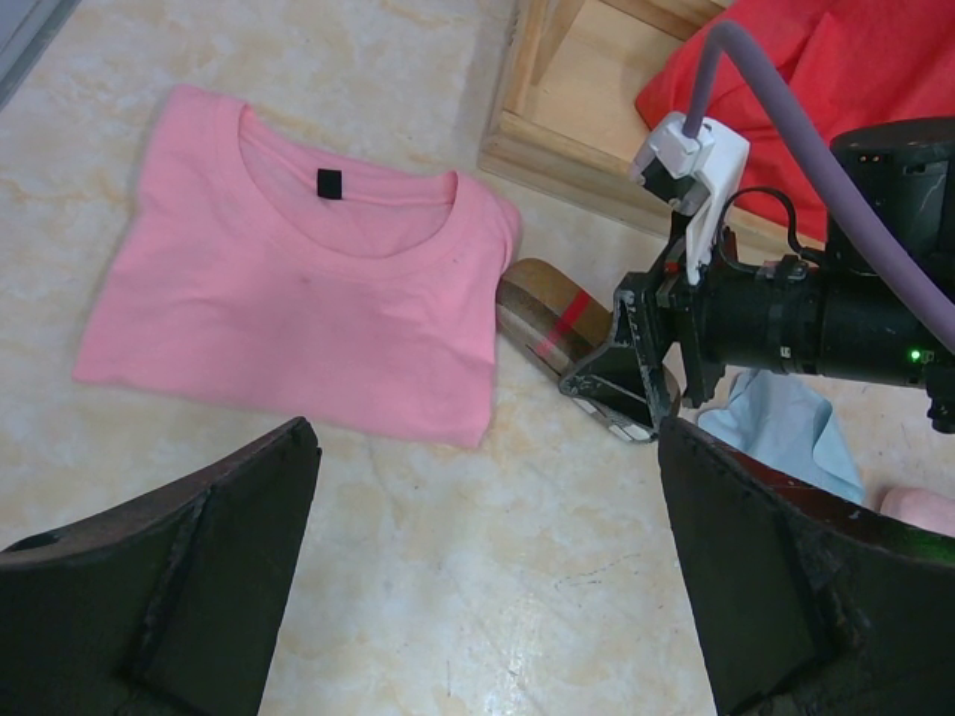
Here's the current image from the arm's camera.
- lateral offset of the light-blue cloth located at [778, 421] from the gripper fingers? Report lengths in millimeters. No need to be exact. Don't use digits.
- two hundred twenty-nine millimetres to the right
- Along the approach axis only, how far from the fingertips to the light-blue cloth located at [778, 421]? Report lengths in millimeters. No need to be exact. Don't use digits.
- one hundred seventy-nine millimetres
